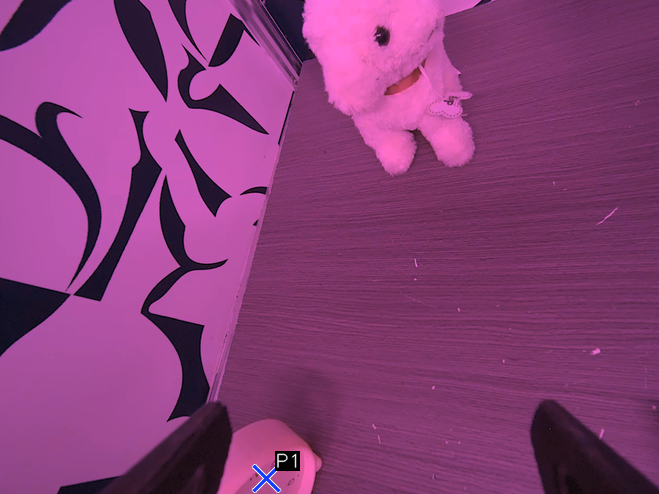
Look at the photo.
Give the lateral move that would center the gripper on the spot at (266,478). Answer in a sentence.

The left/right gap between the gripper fingers and the spot at (266,478) measures 8.7 cm to the left.

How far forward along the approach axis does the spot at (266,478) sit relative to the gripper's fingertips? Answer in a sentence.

To be level with the spot at (266,478), the gripper must still advance 8.5 cm.

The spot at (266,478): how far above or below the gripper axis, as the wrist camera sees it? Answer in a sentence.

In the end effector frame, the vertical misalignment between the approach axis and the spot at (266,478) is 18.7 cm down.

